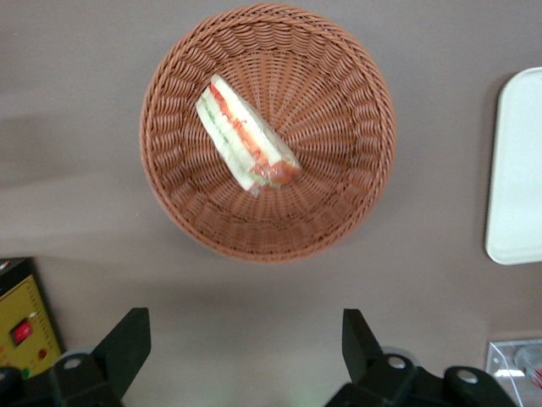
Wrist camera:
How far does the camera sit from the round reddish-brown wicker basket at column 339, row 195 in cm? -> About 42.9 cm
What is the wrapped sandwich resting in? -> A round wicker basket.
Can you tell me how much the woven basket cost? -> No, the photo doesn't show its price.
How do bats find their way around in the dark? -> Many bats use echolocation, making calls and listening for the echoes.
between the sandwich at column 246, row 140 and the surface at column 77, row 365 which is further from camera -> The sandwich at column 246, row 140
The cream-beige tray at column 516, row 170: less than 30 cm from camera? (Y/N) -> N
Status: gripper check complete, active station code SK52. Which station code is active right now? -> SK52.
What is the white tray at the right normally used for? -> Holding or carrying items.
